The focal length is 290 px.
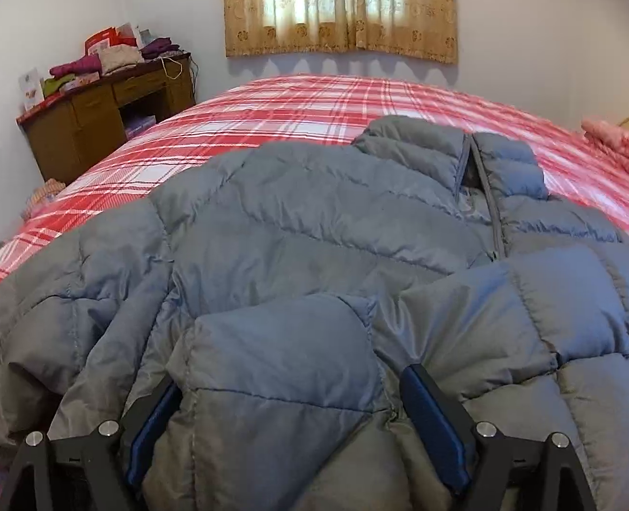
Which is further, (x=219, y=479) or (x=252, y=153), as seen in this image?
(x=252, y=153)

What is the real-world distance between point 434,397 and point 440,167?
0.675ft

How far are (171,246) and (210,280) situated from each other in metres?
0.04

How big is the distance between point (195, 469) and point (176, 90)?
2263mm

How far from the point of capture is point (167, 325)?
0.11 meters

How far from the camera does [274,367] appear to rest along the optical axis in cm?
8.4

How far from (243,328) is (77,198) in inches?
14.16

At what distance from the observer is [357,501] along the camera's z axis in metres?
0.06

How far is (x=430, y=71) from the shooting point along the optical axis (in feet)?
5.21

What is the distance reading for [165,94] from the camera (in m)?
1.62

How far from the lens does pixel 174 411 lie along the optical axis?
0.252 ft

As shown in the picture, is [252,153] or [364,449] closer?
[364,449]

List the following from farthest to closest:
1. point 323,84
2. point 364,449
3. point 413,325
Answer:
point 323,84, point 413,325, point 364,449

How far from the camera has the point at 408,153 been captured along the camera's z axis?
0.24 m

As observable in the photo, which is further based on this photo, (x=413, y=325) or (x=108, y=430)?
(x=413, y=325)

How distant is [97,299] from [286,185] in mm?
136

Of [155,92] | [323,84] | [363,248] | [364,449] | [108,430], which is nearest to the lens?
[108,430]

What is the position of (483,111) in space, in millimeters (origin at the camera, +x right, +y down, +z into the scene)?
(488, -427, 672)

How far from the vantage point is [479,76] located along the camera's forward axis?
1490mm

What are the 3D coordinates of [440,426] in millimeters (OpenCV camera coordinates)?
(37, 48, 69)

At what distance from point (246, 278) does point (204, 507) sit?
0.10 metres

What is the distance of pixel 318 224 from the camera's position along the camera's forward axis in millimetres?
168

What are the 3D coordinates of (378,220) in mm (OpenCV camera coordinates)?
(39, -22, 177)
